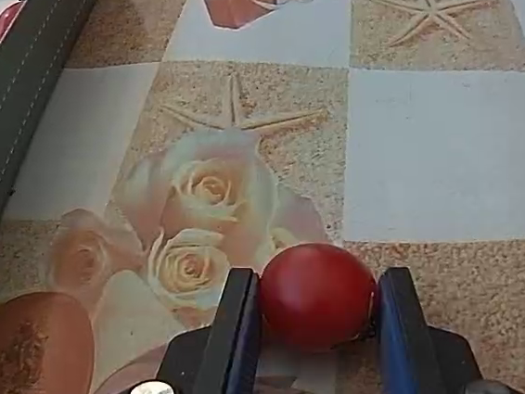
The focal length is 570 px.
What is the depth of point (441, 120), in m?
0.168
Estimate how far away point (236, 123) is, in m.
0.168
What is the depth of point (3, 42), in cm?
14.3
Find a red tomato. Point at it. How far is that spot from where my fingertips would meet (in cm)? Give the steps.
Where the fingertips would meet: at (315, 293), depth ≈ 13.1 cm
Red tomato: at (317, 289), depth ≈ 10.9 cm
Forward = object depth − fingertip depth = 10.9 − 13.1 = -2.2 cm
Right of the fingertips ≈ 0.0 cm
Down from the fingertips ≈ -0.7 cm
Total distance = √(forward² + right² + down²) = √((-2.2)² + 0.0² + (-0.7)²) = 2.3 cm
